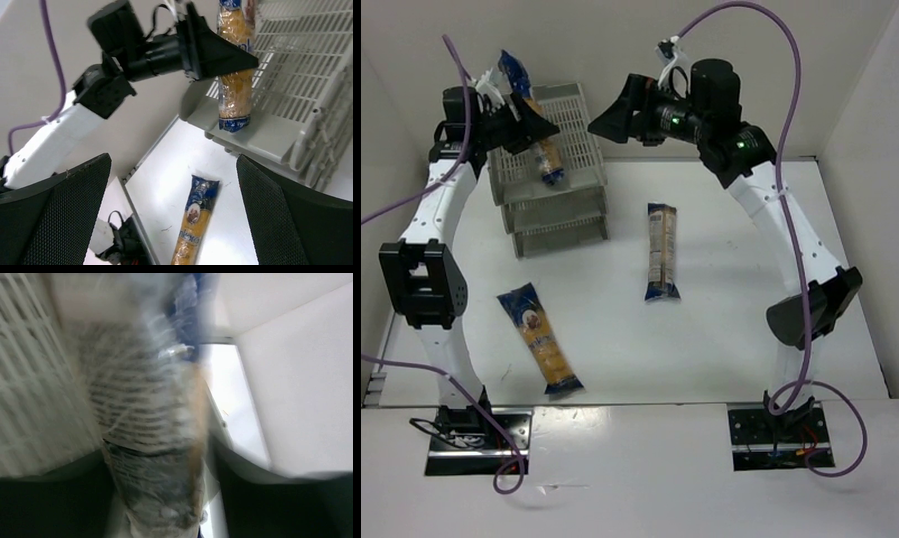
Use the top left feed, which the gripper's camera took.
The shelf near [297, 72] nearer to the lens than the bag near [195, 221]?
Yes.
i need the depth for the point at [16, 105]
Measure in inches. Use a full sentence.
The estimated depth of the point at [16, 105] from the camera is 21.9 inches.
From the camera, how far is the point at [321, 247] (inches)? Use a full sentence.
The range from the camera to the point at [321, 247] is 2.4 inches.
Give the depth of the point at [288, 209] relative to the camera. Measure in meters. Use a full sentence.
The point at [288, 209] sits 0.078 meters from the camera.
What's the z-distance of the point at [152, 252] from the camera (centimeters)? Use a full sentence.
The point at [152, 252] appears at a camera distance of 63.3 centimeters.
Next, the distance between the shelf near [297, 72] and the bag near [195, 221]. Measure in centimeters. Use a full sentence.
The shelf near [297, 72] and the bag near [195, 221] are 41.7 centimeters apart.
